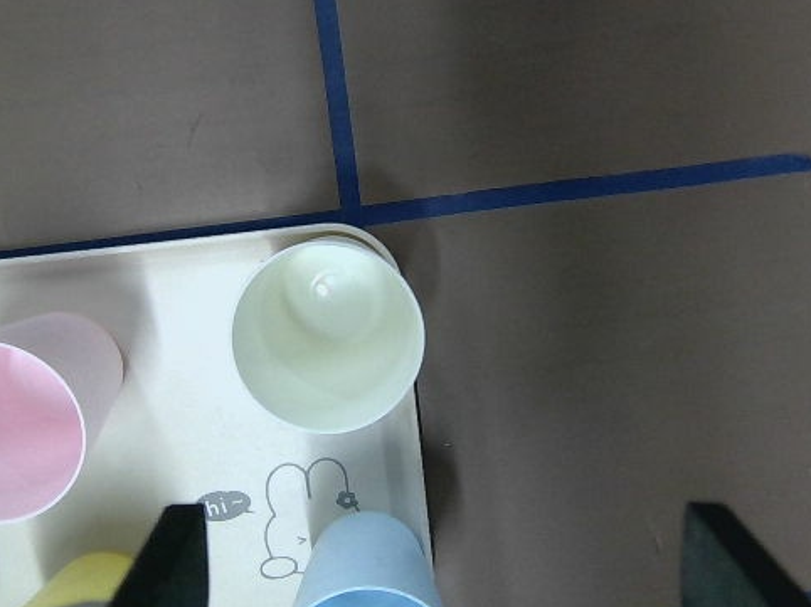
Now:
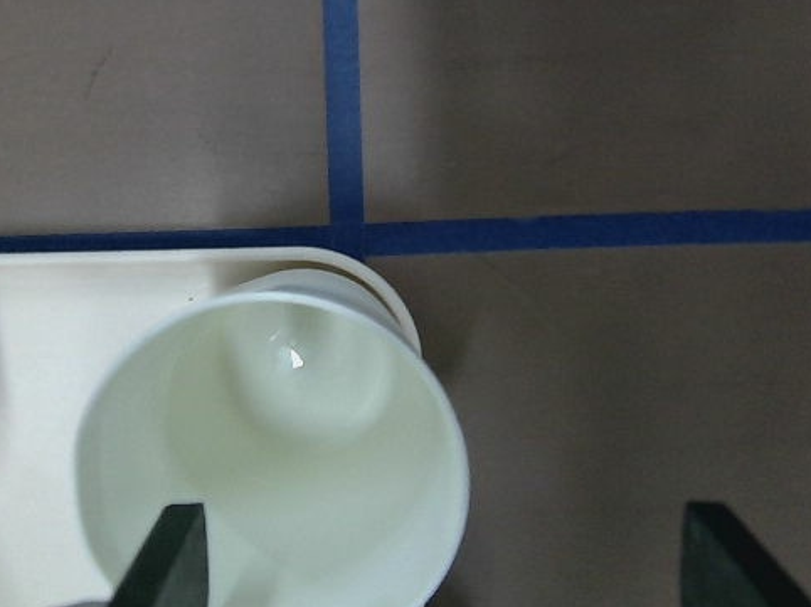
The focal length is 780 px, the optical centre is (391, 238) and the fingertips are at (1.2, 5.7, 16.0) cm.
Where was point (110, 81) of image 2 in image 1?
[202, 135]
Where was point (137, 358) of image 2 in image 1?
[246, 295]
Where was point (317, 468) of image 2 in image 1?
[347, 352]
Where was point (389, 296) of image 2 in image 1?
[380, 248]
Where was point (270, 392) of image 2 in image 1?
[315, 312]
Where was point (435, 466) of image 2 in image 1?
[409, 340]
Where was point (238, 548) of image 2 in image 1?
[311, 391]
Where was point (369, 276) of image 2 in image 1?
[367, 237]
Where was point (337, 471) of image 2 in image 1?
[360, 354]
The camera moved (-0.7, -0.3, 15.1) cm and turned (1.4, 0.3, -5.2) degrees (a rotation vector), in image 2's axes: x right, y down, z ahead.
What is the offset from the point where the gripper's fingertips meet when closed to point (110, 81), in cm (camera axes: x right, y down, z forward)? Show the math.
Match in image 1: (202, 135)
Lens distortion: small
With the camera's turn undone = (202, 135) rotated by (-1.4, -0.3, 5.2) degrees = (208, 137)
Shift in x = 208 - 110 = 98 px
Pixels from centre = 208 - 391 = -183 px
Depth = (focal length * move right - pixels from centre * move ahead) / shift = (780 * (-0.7) - (-183) * 15.1) / 98 = (-546 - (-2763.3)) / 98 = 2217.3 / 98 = 22.6 cm
Right of the camera = (x - centre x) * depth / focal length = (110 - 391) * 22.6 / 780 = -8.1 cm
Down from the camera = (y - centre y) * depth / focal length = (81 - 238) * 22.6 / 780 = -4.5 cm
From the fingertips = (right, down, depth) - fingertips = (-8.1, -4.5, 22.6) - (1.2, 5.7, 16.0) = (-9.3, -10.2, 6.6) cm
Would closing now pinch that exact spot? no
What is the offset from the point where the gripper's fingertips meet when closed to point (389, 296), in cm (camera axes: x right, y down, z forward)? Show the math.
Match in image 1: (380, 248)
Lens distortion: small
With the camera's turn undone = (380, 248) rotated by (-1.4, -0.3, 5.2) degrees = (374, 266)
Shift in y = 266 - 296 = -30 px
Pixels from centre = 266 - 238 = 28 px
Depth = (focal length * move down - pixels from centre * move ahead) / shift = (780 * (-0.3) - 28 * 15.1) / (-30) = (-234 - 422.8) / (-30) = -656.8 / (-30) = 21.9 cm
Right of the camera = (x - centre x) * depth / focal length = (389 - 391) * 21.9 / 780 = -0.1 cm
Down from the camera = (y - centre y) * depth / focal length = (296 - 238) * 21.9 / 780 = 1.6 cm
From the fingertips = (right, down, depth) - fingertips = (-0.1, 1.6, 21.9) - (1.2, 5.7, 16.0) = (-1.3, -4.1, 5.9) cm
Would closing now pinch that exact spot? no
